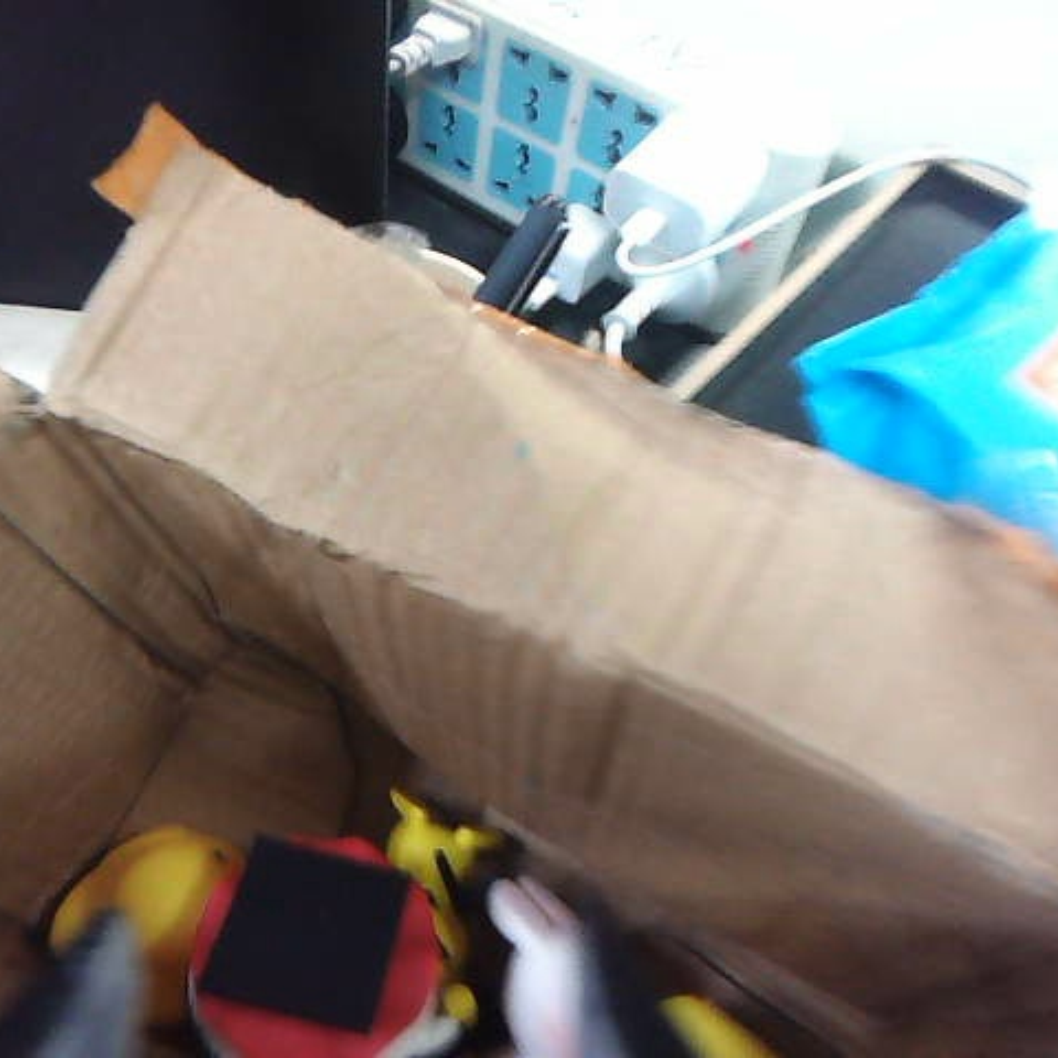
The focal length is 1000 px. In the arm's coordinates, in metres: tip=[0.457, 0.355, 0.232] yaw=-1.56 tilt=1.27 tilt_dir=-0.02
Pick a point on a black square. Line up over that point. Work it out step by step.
Black square: pixel (311, 946)
Spot straight below the gripper: (357, 997)
Gap right in the image ≈ -0.011 m
Gap up in the image ≈ 0.031 m
Image right, in the arm's axes = (cos(yaw), sin(yaw)) = (cos(-1.56), sin(-1.56)) = (0.011, -1.000)
Image up, in the arm's axes = (-sin(yaw), cos(yaw)) = (1.000, 0.011)
Move = gap right × image right + gap up × image up = -0.011 × (0.011, -1.000) + 0.031 × (1.000, 0.011) = (0.031, 0.011) m
Goal = tip + move = (0.457, 0.355) + (0.031, 0.011) = (0.488, 0.366) m
Length of the move = √(0.031² + 0.011²) = 0.033 m
Lined up to begin with (within 0.02 m)? 0.033 ≥ 0.02, so no
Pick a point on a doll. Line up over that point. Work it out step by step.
Doll: pixel (430, 849)
Spot straight below the gripper: (357, 997)
Gap right in the image ≈ 0.014 m
Gap up in the image ≈ 0.066 m
Image right, in the arm's axes = (cos(yaw), sin(yaw)) = (cos(-1.56), sin(-1.56)) = (0.011, -1.000)
Image up, in the arm's axes = (-sin(yaw), cos(yaw)) = (1.000, 0.011)
Move = gap right × image right + gap up × image up = 0.014 × (0.011, -1.000) + 0.066 × (1.000, 0.011) = (0.066, -0.013) m
Goal = tip + move = (0.457, 0.355) + (0.066, -0.013) = (0.523, 0.342) m
Length of the move = √(0.066² + (-0.013)²) = 0.067 m
Lined up to begin with (within 0.02 m)? 0.067 ≥ 0.02, so no
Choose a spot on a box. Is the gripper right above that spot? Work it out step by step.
Box: pixel (466, 549)
Spot straight below the gripper: (357, 997)
Gap right in the image ≈ 0.012 m
Gap up in the image ≈ 0.071 m
Image right, in the arm's axes = (cos(yaw), sin(yaw)) = (cos(-1.56), sin(-1.56)) = (0.011, -1.000)
Image up, in the arm's axes = (-sin(yaw), cos(yaw)) = (1.000, 0.011)
Move = gap right × image right + gap up × image up = 0.012 × (0.011, -1.000) + 0.071 × (1.000, 0.011) = (0.071, -0.011) m
Goal = tip + move = (0.457, 0.355) + (0.071, -0.011) = (0.528, 0.344) m
Length of the move = √(0.071² + (-0.011)²) = 0.072 m
Lined up (within 0.02 m)? 0.072 ≥ 0.02, so no
